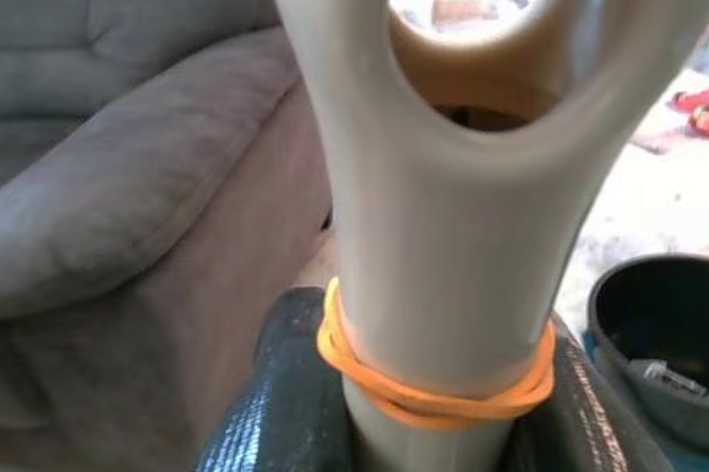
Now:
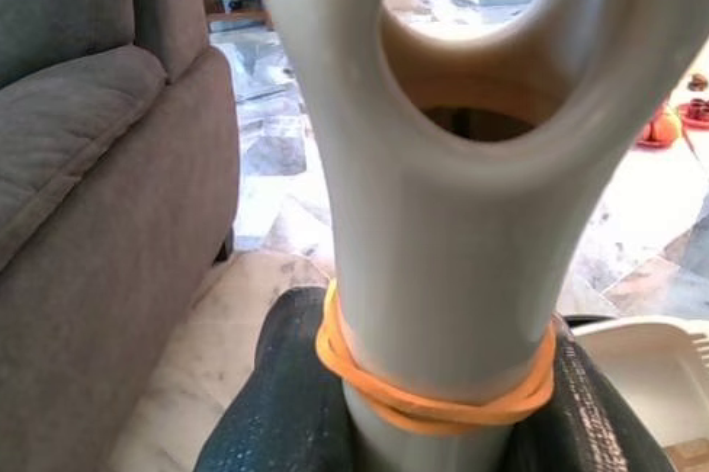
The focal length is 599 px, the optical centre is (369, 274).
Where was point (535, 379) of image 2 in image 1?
on the gripper
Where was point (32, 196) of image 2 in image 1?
[241, 133]
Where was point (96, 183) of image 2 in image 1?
[270, 133]
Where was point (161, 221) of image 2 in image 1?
[305, 174]
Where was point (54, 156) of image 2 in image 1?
[249, 105]
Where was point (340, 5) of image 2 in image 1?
on the gripper
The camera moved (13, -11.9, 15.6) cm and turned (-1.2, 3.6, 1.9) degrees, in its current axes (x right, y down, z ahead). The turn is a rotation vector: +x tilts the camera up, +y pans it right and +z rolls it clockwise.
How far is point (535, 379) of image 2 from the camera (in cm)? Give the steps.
Same point in image 1: it moves with the camera, so can't triangulate
Depth ≈ 6.5 cm
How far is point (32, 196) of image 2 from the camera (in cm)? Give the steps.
Same point in image 1: (241, 133)
Lens distortion: small
With the camera's turn undone = (241, 133) rotated by (1.2, -3.6, -1.9) degrees = (195, 122)
Parallax in x = 195 − 32 = 163 px
Pixels from centre = 195 − 369 = -174 px
Depth = (focal length × move right − pixels from centre × move ahead) / parallax = (599 × 13 − (-174) × 15.6) / 163 = (7787 − (-2714.4)) / 163 = 10501.4 / 163 = 64.4 cm
